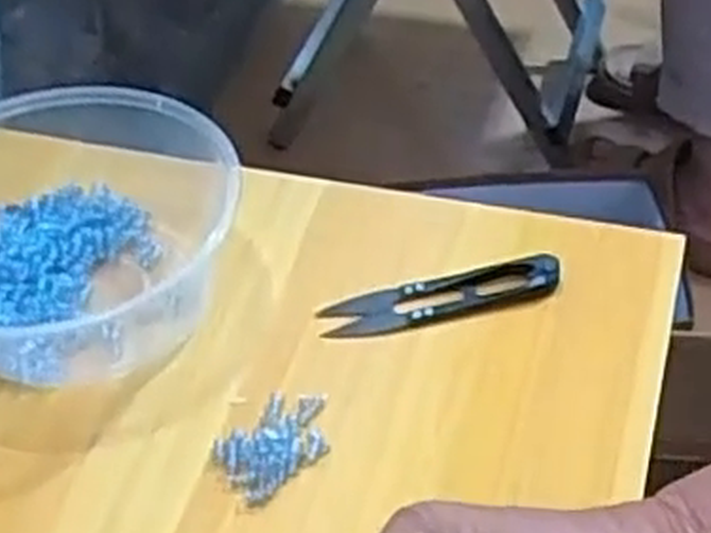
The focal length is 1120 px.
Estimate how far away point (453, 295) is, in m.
0.473
